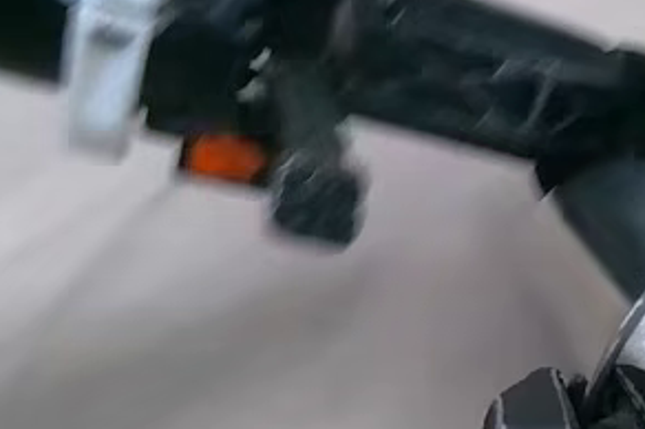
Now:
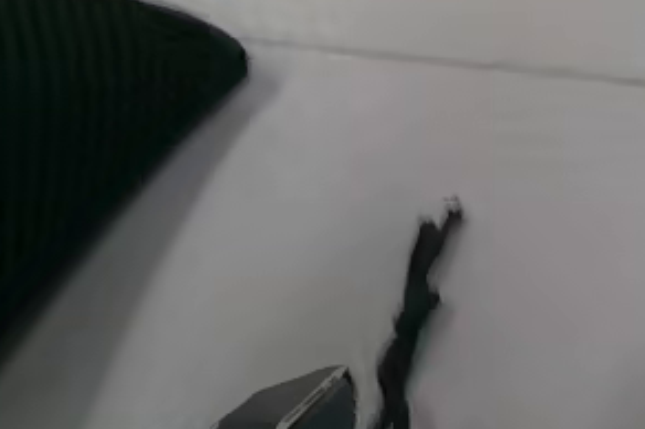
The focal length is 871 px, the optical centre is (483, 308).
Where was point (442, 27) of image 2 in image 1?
out of view
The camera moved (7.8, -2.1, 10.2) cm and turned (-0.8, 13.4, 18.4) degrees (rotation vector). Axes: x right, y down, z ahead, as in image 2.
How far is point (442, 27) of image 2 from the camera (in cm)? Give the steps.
Same point in image 1: out of view, so can't triangulate
Estimated depth ≈ 18.8 cm
